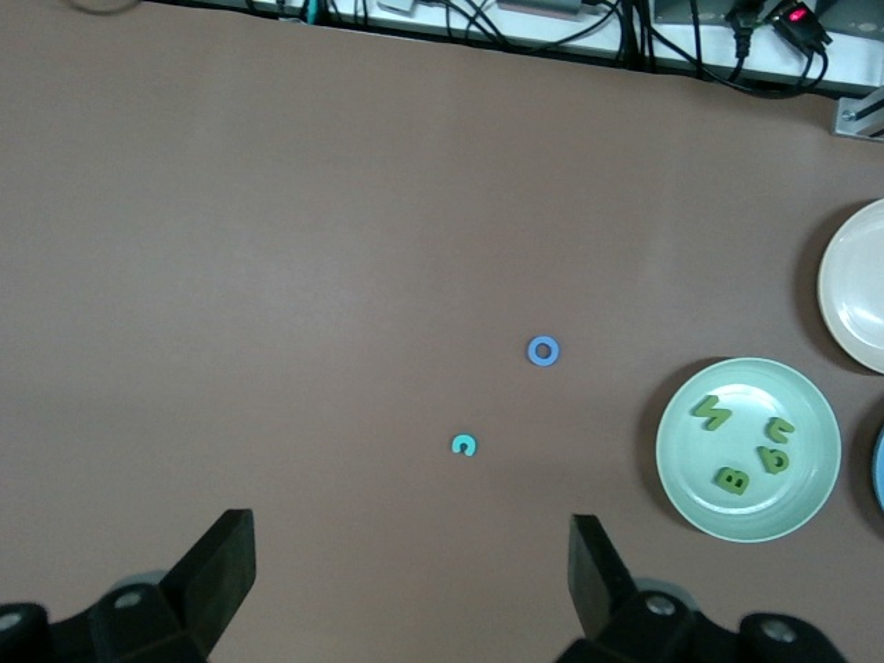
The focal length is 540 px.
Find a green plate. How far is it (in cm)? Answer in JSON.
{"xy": [747, 435], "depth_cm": 58.6}
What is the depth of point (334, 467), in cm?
59.2
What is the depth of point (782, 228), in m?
0.593
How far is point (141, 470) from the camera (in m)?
0.593
